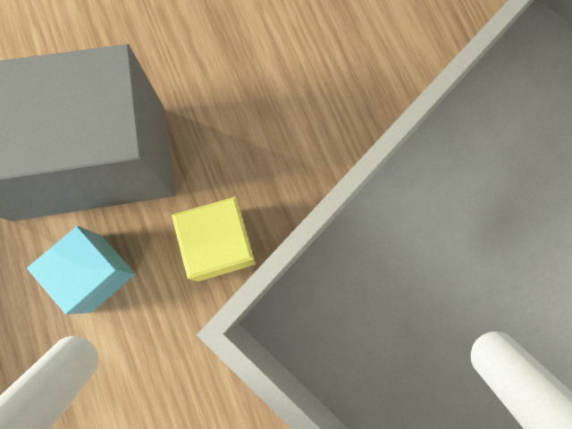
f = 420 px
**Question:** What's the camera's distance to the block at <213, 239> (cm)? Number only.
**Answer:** 14.5

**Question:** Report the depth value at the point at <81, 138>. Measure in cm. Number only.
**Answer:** 12.6

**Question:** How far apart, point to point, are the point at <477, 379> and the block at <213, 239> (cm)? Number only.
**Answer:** 11.1

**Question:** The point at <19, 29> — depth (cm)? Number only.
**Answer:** 18.4

